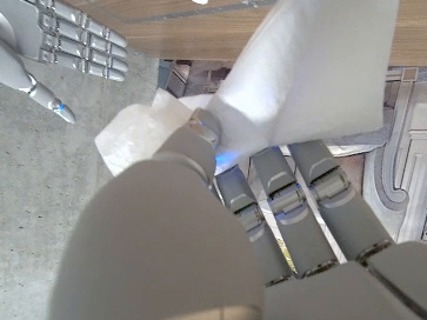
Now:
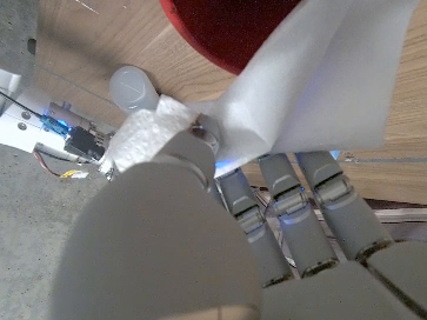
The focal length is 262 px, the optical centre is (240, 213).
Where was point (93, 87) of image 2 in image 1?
out of view
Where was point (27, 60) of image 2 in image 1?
out of view
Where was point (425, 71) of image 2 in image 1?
out of view
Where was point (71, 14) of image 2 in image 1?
out of view
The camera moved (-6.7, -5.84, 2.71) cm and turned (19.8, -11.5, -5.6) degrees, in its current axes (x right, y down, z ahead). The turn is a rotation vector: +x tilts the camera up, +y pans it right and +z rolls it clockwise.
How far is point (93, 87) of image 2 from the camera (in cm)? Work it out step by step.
In image 1: out of view, so can't triangulate
Estimated depth ≈ 48.4 cm
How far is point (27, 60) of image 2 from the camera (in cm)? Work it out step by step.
In image 1: out of view, so can't triangulate
Estimated depth ≈ 58.9 cm
